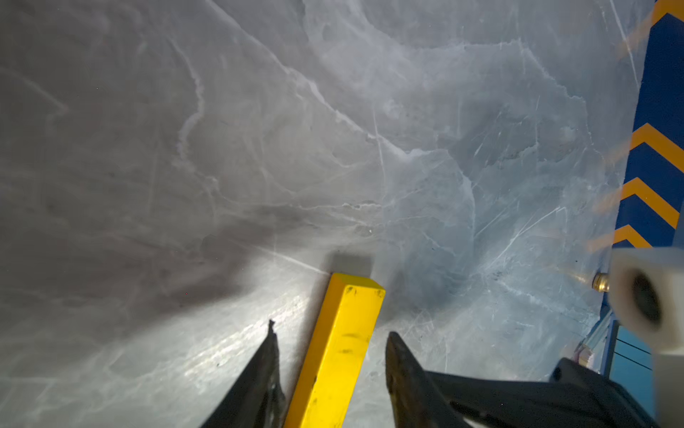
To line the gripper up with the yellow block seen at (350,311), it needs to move 0.008 meters right.
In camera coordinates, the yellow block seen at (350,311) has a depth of 0.125 meters.
